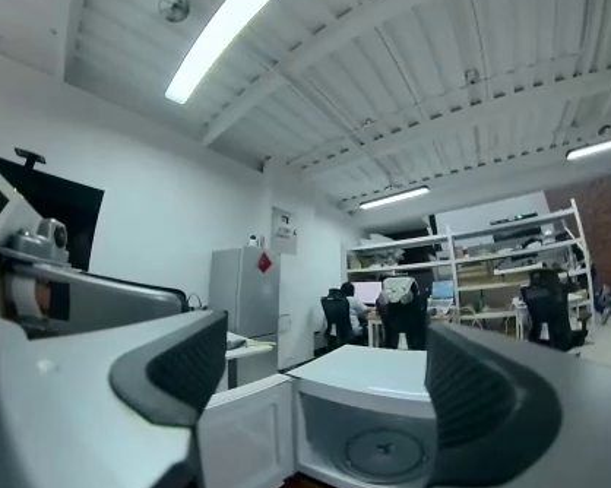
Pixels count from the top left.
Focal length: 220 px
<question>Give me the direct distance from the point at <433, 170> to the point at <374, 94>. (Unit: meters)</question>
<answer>1.7</answer>
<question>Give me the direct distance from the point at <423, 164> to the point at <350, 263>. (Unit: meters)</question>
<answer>1.9</answer>
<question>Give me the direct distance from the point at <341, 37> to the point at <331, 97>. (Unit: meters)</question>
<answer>0.7</answer>
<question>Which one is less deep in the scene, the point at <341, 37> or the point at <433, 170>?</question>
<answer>point at <341, 37></answer>
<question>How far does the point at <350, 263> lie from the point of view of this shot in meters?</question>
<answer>3.6</answer>
